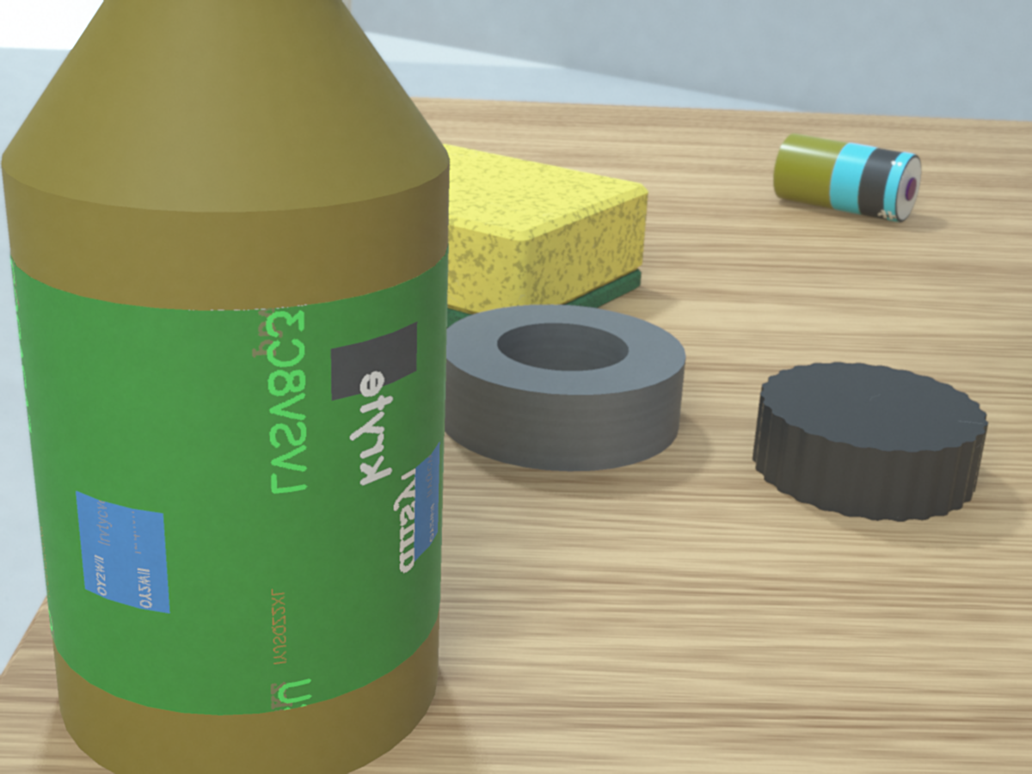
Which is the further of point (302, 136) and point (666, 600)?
point (666, 600)

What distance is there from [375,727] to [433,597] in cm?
2.2

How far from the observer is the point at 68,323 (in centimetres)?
17.8

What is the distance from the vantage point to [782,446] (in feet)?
0.982

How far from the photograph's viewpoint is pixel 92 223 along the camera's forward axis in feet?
0.557

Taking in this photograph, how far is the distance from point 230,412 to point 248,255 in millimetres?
22

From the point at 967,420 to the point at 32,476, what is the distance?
1617 mm

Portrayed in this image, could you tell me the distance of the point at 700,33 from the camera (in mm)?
4341

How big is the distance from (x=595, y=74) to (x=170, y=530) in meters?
4.583

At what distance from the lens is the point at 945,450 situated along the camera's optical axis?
28.8 cm

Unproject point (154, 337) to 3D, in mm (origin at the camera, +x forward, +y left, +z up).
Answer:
(173, 46, 6)

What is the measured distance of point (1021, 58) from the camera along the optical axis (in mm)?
3728

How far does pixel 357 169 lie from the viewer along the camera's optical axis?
0.176m

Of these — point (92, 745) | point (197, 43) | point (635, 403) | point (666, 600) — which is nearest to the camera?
point (197, 43)

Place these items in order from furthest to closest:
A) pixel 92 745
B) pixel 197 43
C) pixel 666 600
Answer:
pixel 666 600
pixel 92 745
pixel 197 43

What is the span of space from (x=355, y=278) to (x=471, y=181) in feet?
0.781

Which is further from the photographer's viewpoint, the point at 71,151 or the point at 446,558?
the point at 446,558

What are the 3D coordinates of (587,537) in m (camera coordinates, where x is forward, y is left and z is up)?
(0.279, -0.015, -0.031)

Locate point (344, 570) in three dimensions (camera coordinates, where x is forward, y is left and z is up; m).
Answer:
(0.194, 0.025, -0.026)

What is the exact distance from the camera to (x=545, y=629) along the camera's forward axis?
0.247 meters

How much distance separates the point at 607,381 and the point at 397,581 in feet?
0.379

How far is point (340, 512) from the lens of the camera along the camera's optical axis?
0.190m

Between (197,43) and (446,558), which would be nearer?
(197,43)
